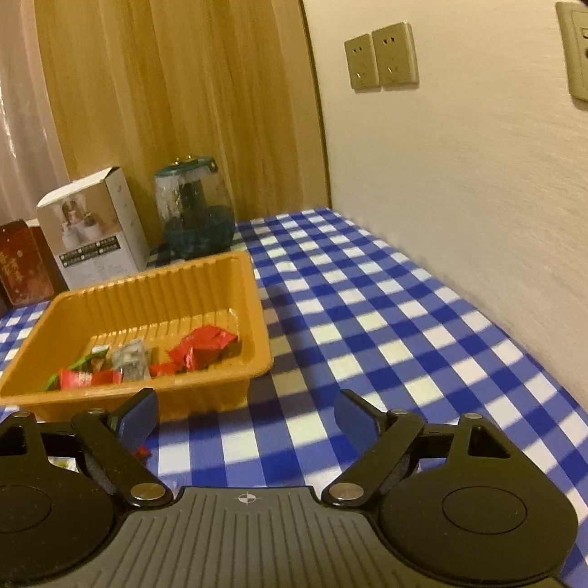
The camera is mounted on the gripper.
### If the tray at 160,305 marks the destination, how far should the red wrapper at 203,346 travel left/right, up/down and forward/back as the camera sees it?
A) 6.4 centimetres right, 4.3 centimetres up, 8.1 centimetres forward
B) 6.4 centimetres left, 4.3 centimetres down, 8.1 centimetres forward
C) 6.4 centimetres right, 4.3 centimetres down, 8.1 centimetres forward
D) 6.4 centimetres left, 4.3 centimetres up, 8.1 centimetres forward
D

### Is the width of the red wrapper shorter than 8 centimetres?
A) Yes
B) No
A

